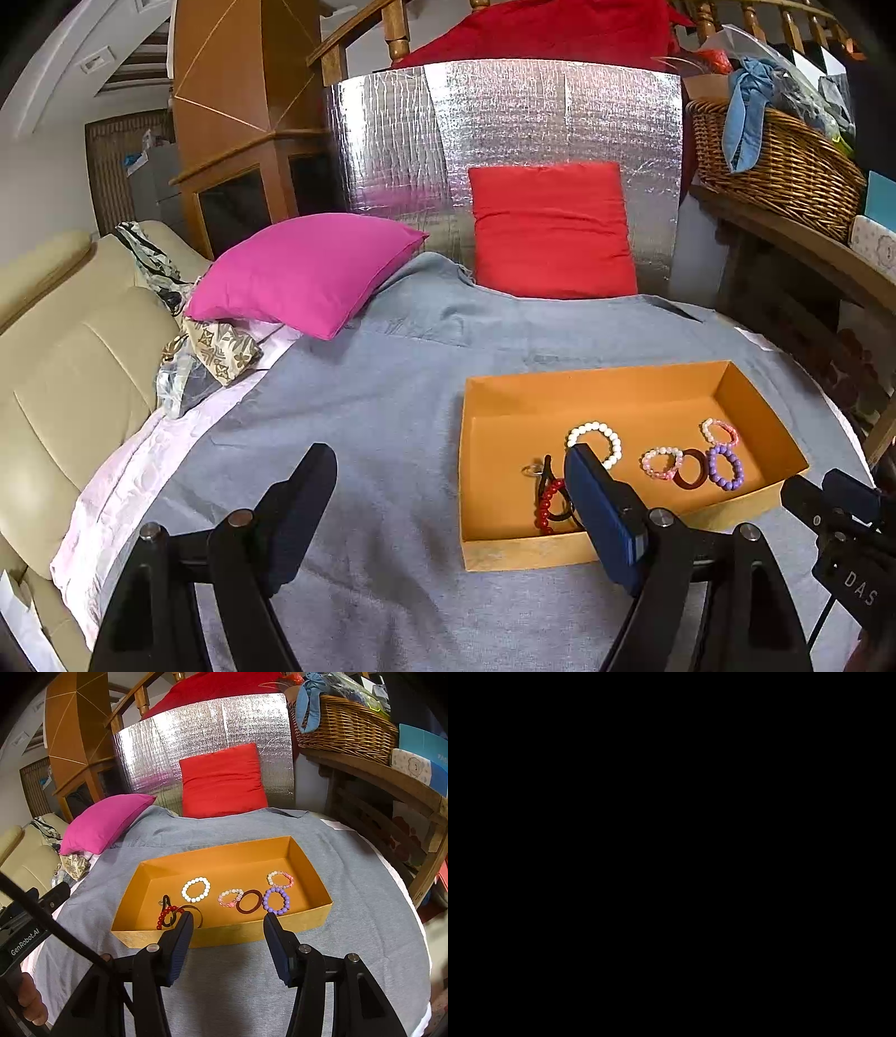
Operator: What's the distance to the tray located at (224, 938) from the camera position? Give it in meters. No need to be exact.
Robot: The camera is 0.25 metres from the tray located at (224, 938).
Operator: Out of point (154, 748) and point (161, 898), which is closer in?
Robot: Should be point (161, 898).
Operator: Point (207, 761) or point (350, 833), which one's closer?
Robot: The nearer one is point (350, 833).
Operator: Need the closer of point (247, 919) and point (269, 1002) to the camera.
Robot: point (269, 1002)
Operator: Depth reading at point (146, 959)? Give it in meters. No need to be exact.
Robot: Maybe 0.07 metres.
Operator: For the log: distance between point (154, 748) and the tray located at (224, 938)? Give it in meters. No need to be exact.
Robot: Just about 1.01 metres.
